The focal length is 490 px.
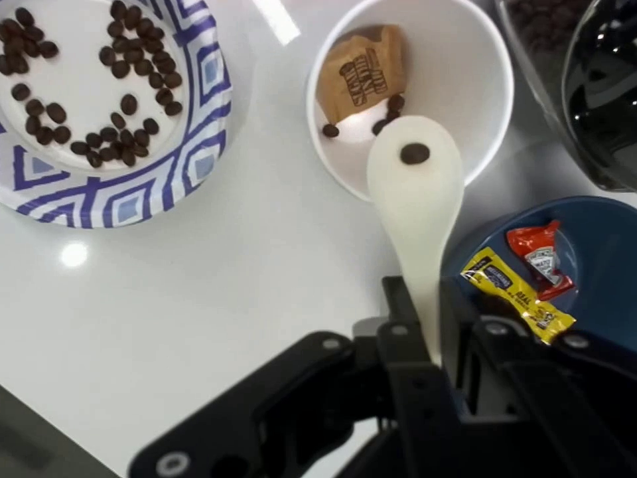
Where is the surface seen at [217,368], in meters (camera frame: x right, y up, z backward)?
(-0.074, -0.096, -0.361)

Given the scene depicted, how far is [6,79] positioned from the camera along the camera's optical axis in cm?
27.2

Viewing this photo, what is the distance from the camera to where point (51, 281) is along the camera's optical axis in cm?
31.7

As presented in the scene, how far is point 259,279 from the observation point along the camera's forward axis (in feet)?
1.12

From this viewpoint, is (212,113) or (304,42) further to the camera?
(304,42)

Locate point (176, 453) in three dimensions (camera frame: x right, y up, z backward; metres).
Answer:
(-0.024, -0.037, -0.084)

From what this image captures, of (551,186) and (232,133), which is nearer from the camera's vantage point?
(232,133)

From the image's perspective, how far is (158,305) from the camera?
1.101 feet

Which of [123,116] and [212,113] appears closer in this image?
[212,113]

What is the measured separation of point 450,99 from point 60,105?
21.5cm

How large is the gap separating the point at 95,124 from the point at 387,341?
24.1cm

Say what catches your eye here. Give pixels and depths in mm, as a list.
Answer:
- plain dark blue bowl (628, 278): 331 mm
- plastic spoon (417, 199): 166 mm
- patterned bowl (72, 72): 277 mm
- paper cup (456, 79): 234 mm

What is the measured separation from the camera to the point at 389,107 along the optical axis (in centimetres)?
29.8

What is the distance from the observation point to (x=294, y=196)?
32.6 centimetres

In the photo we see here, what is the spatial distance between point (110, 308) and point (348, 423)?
0.835 feet

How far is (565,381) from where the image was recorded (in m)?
0.10

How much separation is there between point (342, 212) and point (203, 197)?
0.09 m

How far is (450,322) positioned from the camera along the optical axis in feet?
0.46
